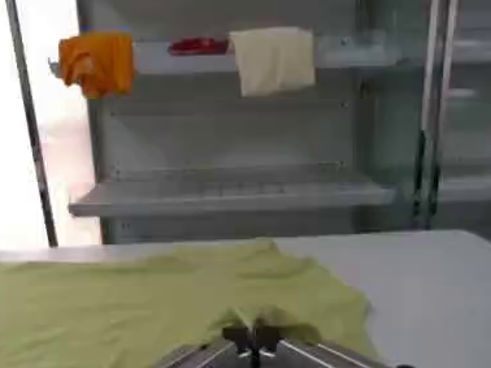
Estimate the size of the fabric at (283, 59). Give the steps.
Physical size ≈ 19.0 cm
Endpoints: (238, 64), (313, 56)
Size in pixels = √((313 − 238)² + (64 − 56)²) = 75 px
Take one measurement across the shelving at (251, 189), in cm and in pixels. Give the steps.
Physical size ≈ 86.1 cm
Endpoints: (85, 196), (380, 185)
Size in pixels = √((380 − 85)² + (196 − 185)²) = 295 px
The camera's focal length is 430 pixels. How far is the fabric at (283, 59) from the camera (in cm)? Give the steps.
Depth = focal length × physical size / size in pixels = 430 × 19.0 / 75 = 108.9 cm
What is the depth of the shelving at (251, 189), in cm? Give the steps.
Depth = focal length × physical size / size in pixels = 430 × 86.1 / 295 = 125.5 cm
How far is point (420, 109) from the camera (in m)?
1.03
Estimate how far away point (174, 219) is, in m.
1.55
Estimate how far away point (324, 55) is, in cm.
109.3
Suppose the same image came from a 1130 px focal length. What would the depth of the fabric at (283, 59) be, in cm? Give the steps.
Depth = focal length × physical size / size in pixels = 1130 × 19.0 / 75 = 286.3 cm
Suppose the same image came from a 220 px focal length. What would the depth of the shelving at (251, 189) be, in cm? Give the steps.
Depth = focal length × physical size / size in pixels = 220 × 86.1 / 295 = 64.2 cm
